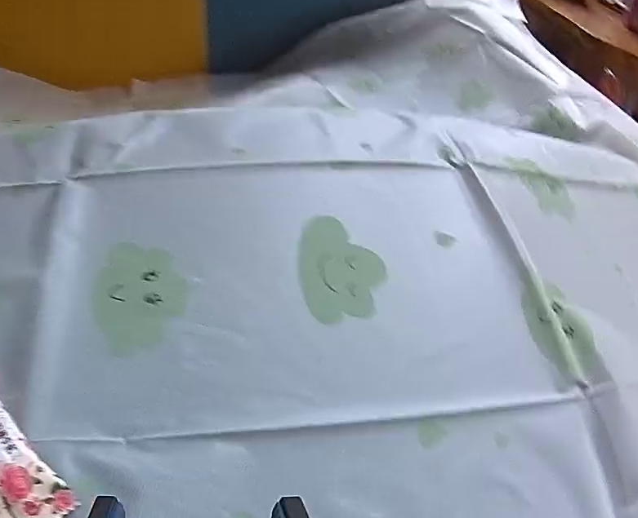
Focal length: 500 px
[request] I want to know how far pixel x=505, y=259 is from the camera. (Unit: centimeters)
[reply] 27.5
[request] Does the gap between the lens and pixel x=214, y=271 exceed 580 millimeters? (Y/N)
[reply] N
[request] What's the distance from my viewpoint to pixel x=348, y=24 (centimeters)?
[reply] 74.3
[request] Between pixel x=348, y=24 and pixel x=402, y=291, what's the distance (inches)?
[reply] 24.9
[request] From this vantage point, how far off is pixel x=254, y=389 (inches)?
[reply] 7.8
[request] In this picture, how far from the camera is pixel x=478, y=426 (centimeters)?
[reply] 20.1
